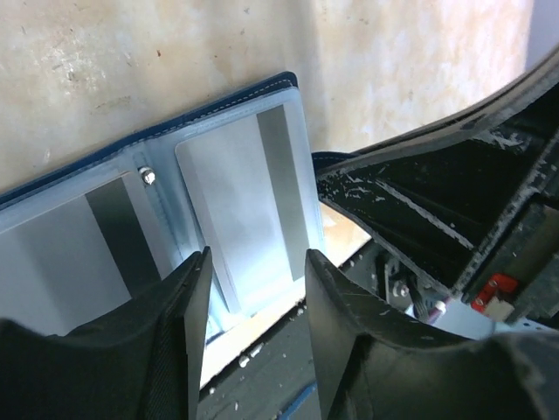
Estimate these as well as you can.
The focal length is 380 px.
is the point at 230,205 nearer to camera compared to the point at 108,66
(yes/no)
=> no
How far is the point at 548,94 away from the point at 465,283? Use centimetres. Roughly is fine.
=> 7
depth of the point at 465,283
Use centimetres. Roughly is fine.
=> 15
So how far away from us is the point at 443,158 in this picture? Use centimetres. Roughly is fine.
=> 15
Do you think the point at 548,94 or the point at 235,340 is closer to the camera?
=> point at 548,94
